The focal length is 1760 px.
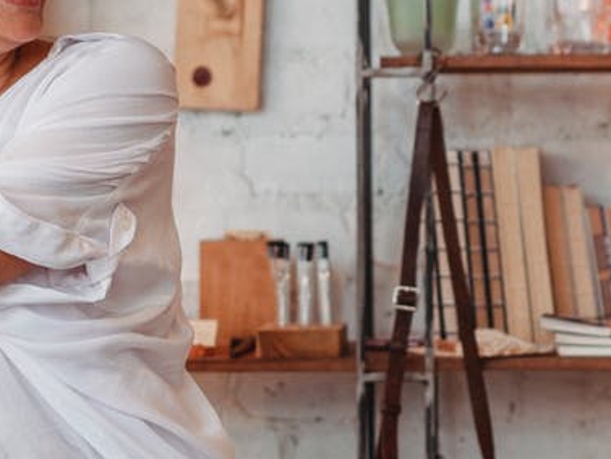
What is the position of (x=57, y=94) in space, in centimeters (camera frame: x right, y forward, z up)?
(-21, 152, 12)

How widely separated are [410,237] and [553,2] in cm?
50

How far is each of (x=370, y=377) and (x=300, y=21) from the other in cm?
70

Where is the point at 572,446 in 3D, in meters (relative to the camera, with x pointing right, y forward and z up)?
(0.48, 3.18, -0.39)

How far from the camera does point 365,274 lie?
2.89 m

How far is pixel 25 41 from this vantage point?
1.60 m

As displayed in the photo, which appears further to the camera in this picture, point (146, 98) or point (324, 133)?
point (324, 133)

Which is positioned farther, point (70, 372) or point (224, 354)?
point (224, 354)

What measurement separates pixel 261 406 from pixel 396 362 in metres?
0.59

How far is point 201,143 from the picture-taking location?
10.6ft

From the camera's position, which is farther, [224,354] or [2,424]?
[224,354]

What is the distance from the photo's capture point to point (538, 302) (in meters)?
2.97

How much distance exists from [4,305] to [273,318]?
163 centimetres

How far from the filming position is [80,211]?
149 centimetres

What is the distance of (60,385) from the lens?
1.48 metres

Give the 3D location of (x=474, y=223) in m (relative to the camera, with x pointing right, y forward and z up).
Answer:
(0.29, 3.02, 0.01)

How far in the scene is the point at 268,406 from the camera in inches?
127

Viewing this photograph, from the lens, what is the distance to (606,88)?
315 centimetres

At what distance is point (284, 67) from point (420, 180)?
0.54 metres

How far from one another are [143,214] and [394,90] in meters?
1.66

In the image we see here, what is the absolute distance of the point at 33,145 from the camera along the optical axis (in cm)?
149
